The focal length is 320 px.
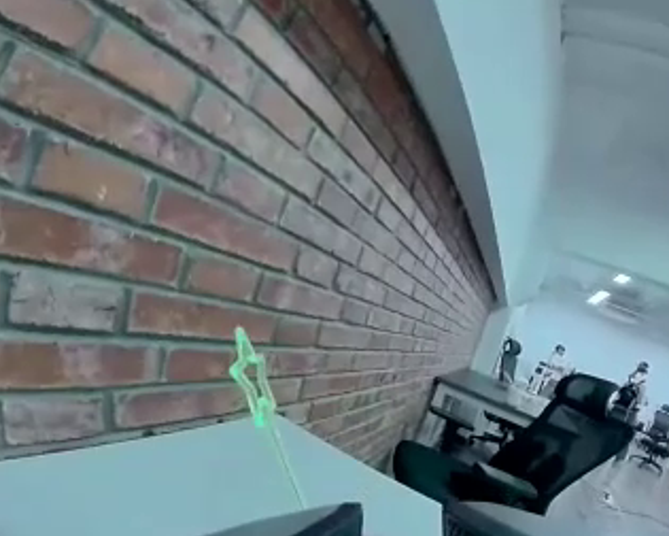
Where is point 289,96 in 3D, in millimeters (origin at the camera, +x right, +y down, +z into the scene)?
(-64, -234, 440)

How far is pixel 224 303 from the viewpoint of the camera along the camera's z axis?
0.43 m

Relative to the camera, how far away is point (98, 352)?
0.30 meters

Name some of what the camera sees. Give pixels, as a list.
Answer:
- star (251,379)

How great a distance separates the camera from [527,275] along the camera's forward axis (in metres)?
2.57

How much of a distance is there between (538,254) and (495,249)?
1666 mm

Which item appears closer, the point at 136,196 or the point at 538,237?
the point at 136,196

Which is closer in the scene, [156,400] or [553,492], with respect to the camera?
[156,400]

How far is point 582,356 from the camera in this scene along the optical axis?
429.0 cm

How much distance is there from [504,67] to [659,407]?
247.99 inches

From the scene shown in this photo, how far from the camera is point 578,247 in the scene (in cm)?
238.6

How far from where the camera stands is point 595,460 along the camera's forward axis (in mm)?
740

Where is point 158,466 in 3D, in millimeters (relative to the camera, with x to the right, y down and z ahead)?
(-207, 206, 299)

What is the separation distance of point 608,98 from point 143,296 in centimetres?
299.1

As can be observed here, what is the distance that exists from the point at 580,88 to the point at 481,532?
9.658 feet

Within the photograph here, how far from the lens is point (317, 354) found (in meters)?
0.63

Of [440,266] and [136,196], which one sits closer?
[136,196]

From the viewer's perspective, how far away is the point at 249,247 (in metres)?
0.45
